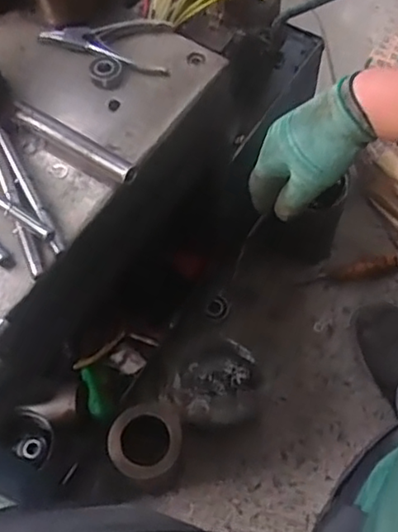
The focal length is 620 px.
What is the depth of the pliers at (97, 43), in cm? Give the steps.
Edges: (38, 37), (169, 74)
Physical span across the view ≈ 14.2 cm
Apparent span = √((169 − 38)² + (74 − 37)²) = 136 px
Depth = focal length × physical span ÷ apparent span = 620 × 14.2 ÷ 136 = 64.7 cm
